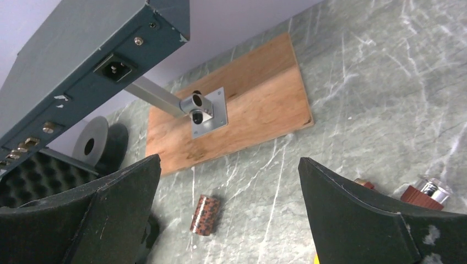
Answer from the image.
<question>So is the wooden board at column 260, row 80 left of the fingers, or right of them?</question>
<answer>Right, no doubt.</answer>
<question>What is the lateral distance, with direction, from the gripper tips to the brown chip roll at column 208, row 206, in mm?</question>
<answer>Approximately 48 mm to the left.</answer>
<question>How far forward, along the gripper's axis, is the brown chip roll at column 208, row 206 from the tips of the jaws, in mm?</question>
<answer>It's 94 mm.</answer>
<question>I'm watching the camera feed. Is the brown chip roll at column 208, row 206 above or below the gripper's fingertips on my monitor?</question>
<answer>The brown chip roll at column 208, row 206 appears below the gripper's fingertips in the camera image.</answer>
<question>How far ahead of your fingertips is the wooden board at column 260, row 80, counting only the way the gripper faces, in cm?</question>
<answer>Around 32.0 cm forward.</answer>
